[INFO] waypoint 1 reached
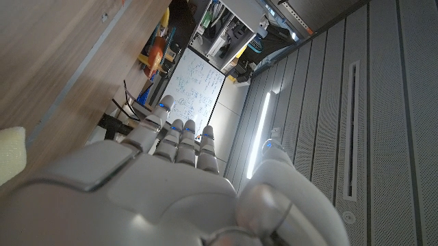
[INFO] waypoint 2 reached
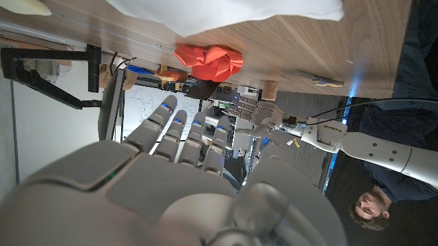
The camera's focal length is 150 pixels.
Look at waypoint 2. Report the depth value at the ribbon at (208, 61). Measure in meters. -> 0.37
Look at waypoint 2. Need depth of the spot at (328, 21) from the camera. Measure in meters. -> 0.19
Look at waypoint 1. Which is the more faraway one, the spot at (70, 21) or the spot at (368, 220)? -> spot at (368, 220)
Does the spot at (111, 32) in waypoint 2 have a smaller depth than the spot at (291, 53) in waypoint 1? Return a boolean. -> true
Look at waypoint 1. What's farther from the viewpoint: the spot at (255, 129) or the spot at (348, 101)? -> spot at (255, 129)
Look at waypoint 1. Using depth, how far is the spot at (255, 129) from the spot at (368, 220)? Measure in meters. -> 1.55
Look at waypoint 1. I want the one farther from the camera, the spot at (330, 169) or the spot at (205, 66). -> spot at (205, 66)
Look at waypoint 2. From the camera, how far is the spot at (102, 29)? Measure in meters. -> 0.35
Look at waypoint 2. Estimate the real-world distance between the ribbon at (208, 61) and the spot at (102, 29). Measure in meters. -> 0.25
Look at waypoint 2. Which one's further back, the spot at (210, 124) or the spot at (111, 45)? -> spot at (210, 124)
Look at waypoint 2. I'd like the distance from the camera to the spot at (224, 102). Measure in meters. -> 2.47
